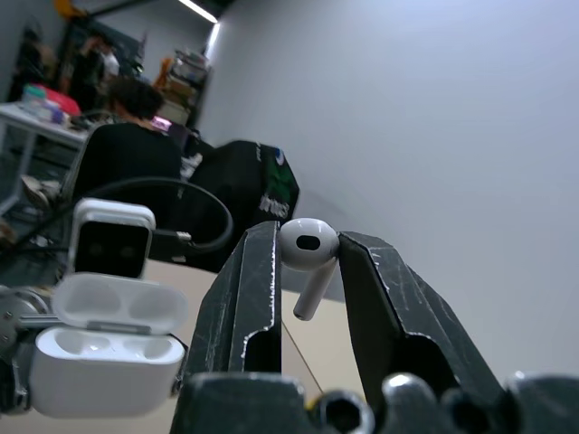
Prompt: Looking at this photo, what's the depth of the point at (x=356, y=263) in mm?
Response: 83

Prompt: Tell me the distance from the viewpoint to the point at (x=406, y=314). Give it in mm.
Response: 62

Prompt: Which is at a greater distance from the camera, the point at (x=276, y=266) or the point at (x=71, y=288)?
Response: point at (x=71, y=288)

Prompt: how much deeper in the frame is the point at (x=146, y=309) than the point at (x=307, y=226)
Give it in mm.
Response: 39

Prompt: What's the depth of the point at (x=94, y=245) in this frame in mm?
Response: 208

